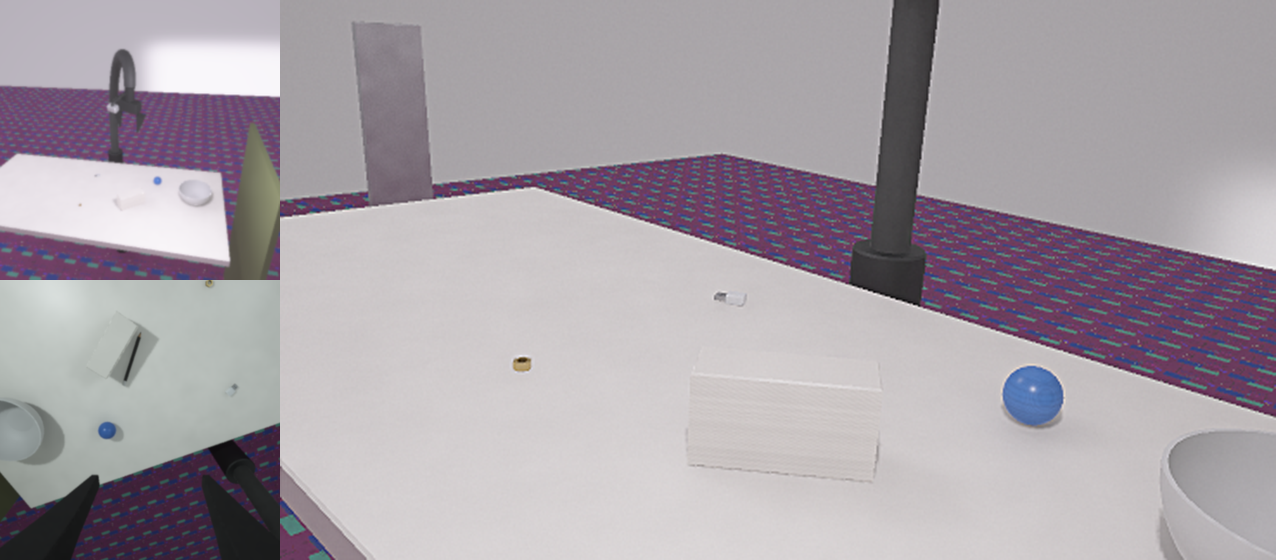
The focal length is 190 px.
Give me the depth of the plug near [231, 389].
A: 43.9 cm
B: 80.1 cm
-> A
What's the z-distance of the pencil near [131, 359] from the camera?
A: 144.0 cm
B: 62.9 cm
C: 95.2 cm
D: 41.6 cm
-> D
Is the point at [272, 453] in front of the ball near [107, 430], as seen from the camera?
A: No
B: Yes
-> A
From the viewpoint of this shot, is the nut near [210, 281] under 20 cm away?
A: Yes
B: No
-> B
Depth to the bowl near [4, 429], please.
A: 48.2 cm
B: 23.8 cm
C: 11.7 cm
-> A
closer to camera: the point at [142, 306] or the point at [177, 557]?
A: the point at [142, 306]
B: the point at [177, 557]
-> A
How much distance separates the camera from the point at [163, 334]?
A: 40.2 cm
B: 85.1 cm
-> A
